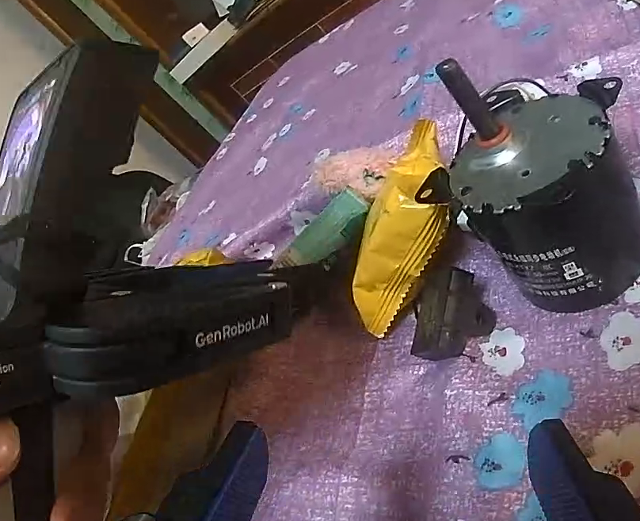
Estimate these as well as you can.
Checking the teal pack at (337, 227) against the surface at (367, 103), the farther from the camera turns out to be the surface at (367, 103).
Checking the surface at (113, 341) against the surface at (573, 516), the farther from the camera turns out to be the surface at (113, 341).
Checking the surface at (521, 35) against the surface at (375, 187), the farther from the camera turns out to be the surface at (521, 35).
The surface at (24, 161) has a depth from the camera of 117 mm.
Going straight from the teal pack at (337, 227) to the surface at (367, 103) covers 213 mm.
